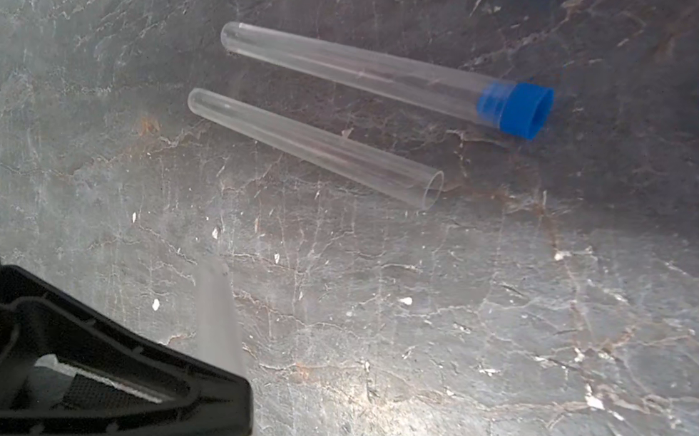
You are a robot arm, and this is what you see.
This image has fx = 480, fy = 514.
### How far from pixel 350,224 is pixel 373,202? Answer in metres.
The distance is about 0.014 m.

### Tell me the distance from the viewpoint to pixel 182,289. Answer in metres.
The camera is 0.285 m from pixel 182,289.

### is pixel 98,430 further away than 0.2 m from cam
no

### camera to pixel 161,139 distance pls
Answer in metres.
It's 0.295 m away.

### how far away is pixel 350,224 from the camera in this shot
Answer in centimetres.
Close to 23.1 cm.

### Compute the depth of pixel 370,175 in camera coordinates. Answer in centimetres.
Depth: 21.5 cm.

